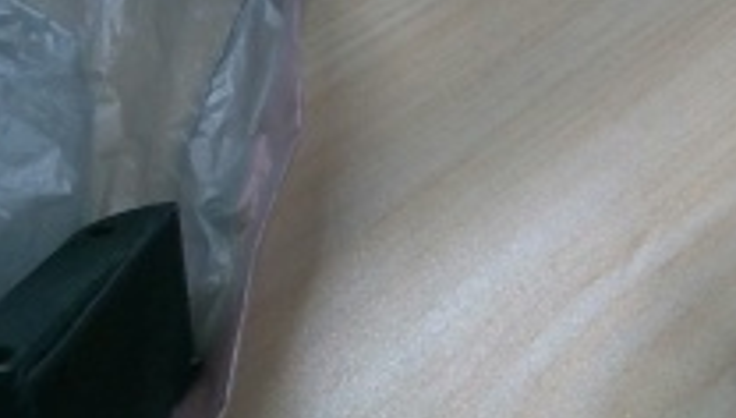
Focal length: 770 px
Please report the distance between the lens and point <383, 115>. [cm] A rough figure will do. Reply in plain English.
It's roughly 13 centimetres from the lens.

Which is closer: point <253, 377>, point <585, 100>? Reply in plain English.
Point <253, 377> is nearer.

Compute the depth of point <638, 1> in camera coordinates. [cm] A rough figure will do. Reply in plain English.
Around 14 centimetres.

So how far is point <383, 115> from point <638, 1>? [cm] A rough figure will do. Reply in plain English.
I get 6 centimetres.

